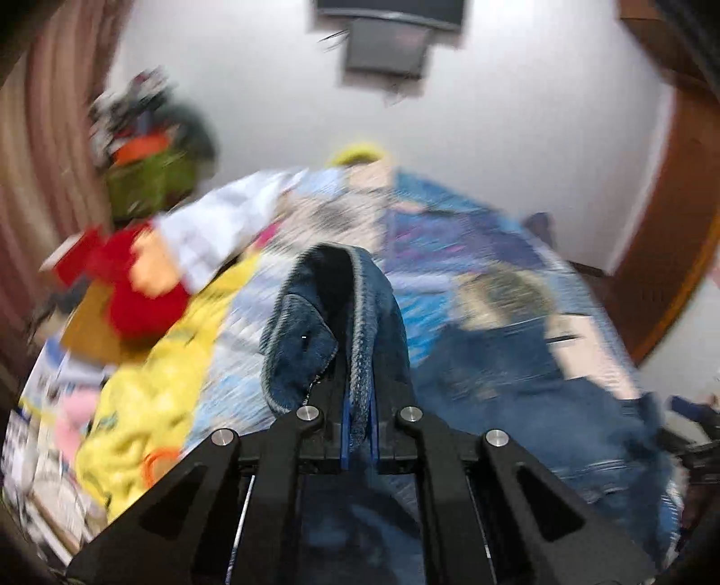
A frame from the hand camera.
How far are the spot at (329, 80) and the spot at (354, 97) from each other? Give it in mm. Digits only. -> 163
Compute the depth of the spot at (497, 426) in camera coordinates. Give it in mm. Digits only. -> 274
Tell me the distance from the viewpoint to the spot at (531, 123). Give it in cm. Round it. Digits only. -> 113
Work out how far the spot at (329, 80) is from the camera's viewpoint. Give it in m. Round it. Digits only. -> 1.10
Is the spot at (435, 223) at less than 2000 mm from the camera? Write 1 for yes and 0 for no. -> 1
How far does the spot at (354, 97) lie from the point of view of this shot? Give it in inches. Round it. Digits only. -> 46
